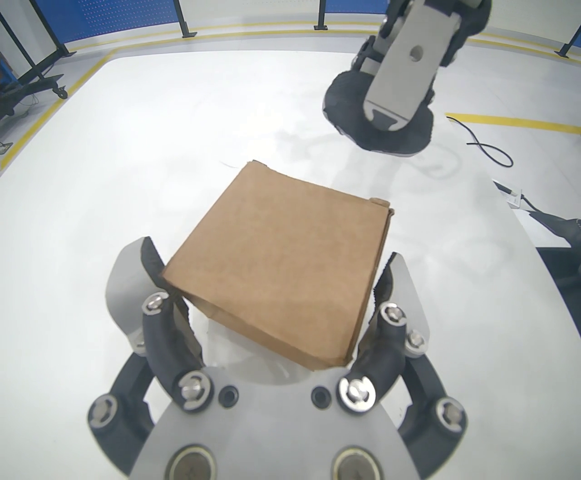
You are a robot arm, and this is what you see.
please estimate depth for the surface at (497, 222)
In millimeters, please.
205 mm.
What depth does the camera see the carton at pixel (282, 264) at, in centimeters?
That's 9.1 cm.
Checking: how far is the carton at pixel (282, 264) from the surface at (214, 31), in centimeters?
~318.3 cm
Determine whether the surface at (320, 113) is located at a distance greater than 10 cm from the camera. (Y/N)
Y
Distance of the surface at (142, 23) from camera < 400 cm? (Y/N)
Y
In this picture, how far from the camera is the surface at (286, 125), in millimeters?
Roughly 283 mm.
